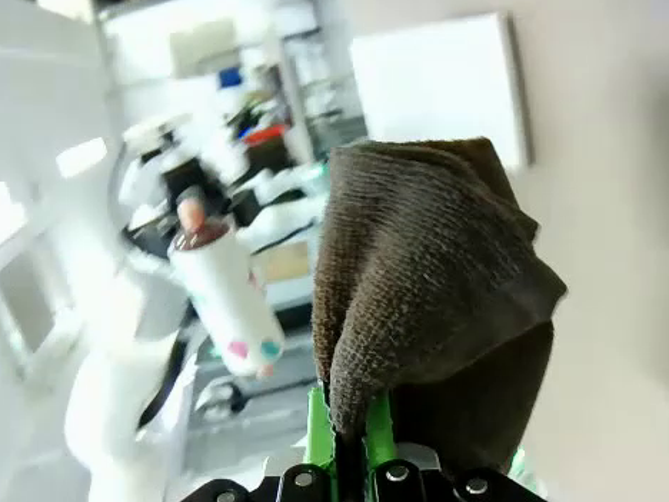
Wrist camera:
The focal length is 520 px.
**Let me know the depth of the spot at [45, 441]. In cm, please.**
233.9

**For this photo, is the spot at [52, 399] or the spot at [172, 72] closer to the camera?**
spot at [52, 399]

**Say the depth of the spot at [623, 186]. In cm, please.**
24.5

